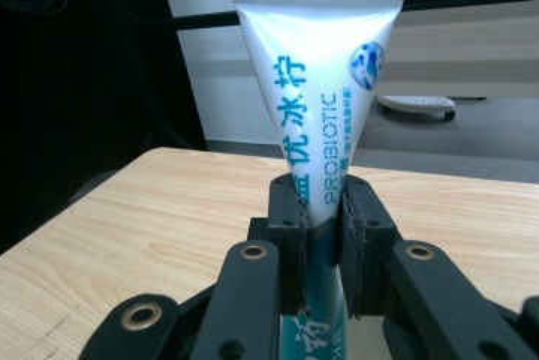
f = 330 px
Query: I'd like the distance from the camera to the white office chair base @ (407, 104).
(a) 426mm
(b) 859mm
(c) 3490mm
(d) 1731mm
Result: d
